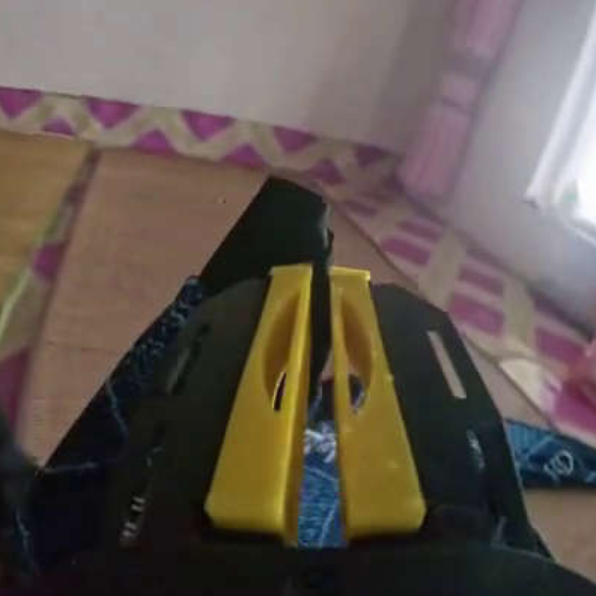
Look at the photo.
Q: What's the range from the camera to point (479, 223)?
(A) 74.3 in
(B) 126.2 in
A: A
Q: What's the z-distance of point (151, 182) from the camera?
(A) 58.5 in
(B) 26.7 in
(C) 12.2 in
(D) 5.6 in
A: A
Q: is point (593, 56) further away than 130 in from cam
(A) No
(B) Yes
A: A
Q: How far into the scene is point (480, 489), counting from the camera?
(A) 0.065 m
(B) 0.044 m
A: A
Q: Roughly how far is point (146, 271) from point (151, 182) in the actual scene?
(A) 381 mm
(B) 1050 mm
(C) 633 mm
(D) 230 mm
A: C
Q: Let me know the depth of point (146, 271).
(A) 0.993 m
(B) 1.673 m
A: A
